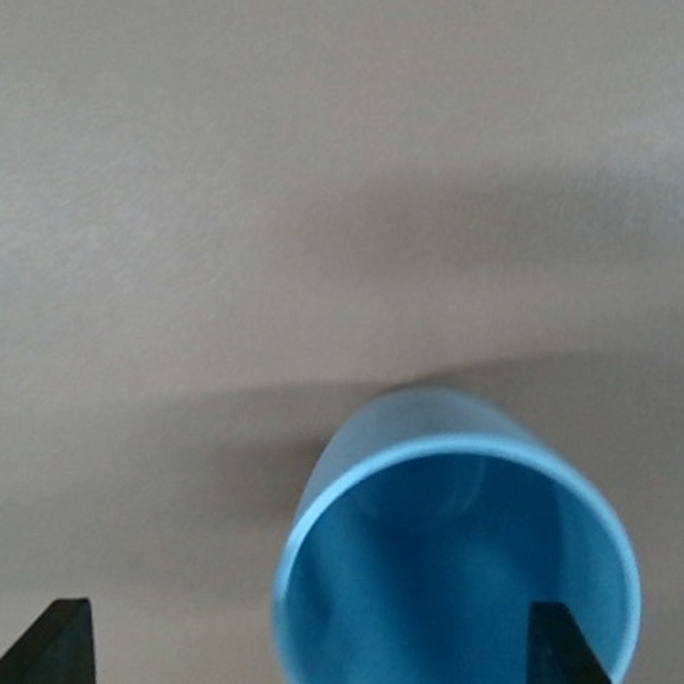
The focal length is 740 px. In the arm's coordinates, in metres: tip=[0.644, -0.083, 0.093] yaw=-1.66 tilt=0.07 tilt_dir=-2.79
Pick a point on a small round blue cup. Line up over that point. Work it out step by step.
Small round blue cup: pixel (441, 521)
Spot straight below the gripper: (310, 643)
Offset right in the image ≈ 0.043 m
Offset up in the image ≈ -0.005 m (measured in the arm's xy plane; from this camera angle, the point appears above the landing spot)
Image right, in the arm's axes = (cos(yaw), sin(yaw)) = (cos(-1.66), sin(-1.66)) = (-0.089, -0.996)
Image up, in the arm's axes = (-sin(yaw), cos(yaw)) = (0.996, -0.089)
Move = offset right × image right + offset up × image up = 0.043 × (-0.089, -0.996) + (-0.005) × (0.996, -0.089) = (-0.009, -0.042) m
Goal = tip + move = (0.644, -0.083) + (-0.009, -0.042) = (0.635, -0.125) m
Distance to move = √((-0.009)² + (-0.042)²) = 0.043 m
Lined up before the move (within 0.02 m)? 0.043 ≥ 0.02, so no
